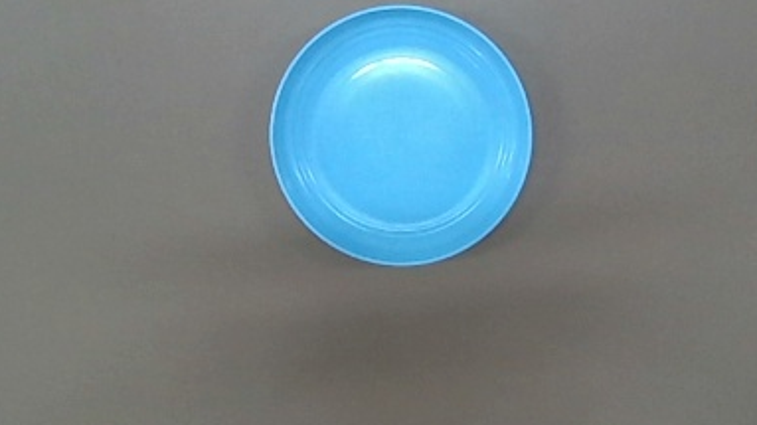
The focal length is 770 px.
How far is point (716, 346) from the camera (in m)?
0.617
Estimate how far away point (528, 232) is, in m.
0.607
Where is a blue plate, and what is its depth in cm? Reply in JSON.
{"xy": [402, 115], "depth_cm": 58.9}
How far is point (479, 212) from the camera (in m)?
0.589
